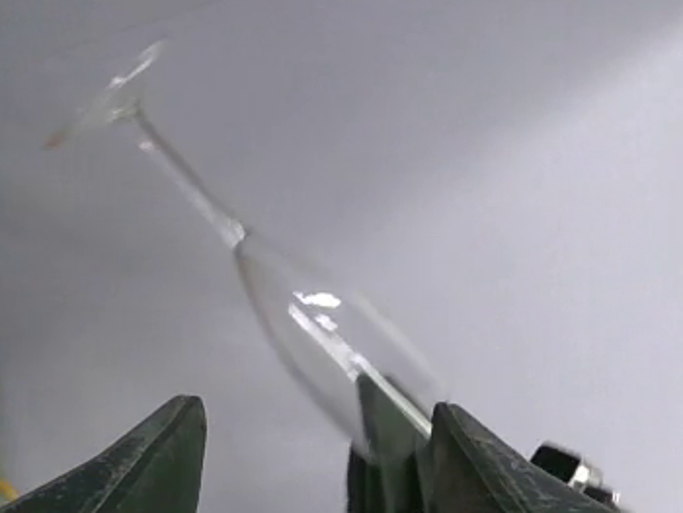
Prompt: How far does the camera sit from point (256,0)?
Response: Looks like 86.0 cm.

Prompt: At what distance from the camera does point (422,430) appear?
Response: Around 39.8 cm.

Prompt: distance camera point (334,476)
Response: The depth is 84.3 cm.

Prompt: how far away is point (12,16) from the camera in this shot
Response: Around 79.7 cm.

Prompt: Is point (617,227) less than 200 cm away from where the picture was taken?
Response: yes

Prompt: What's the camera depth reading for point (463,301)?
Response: It's roughly 83.0 cm from the lens.

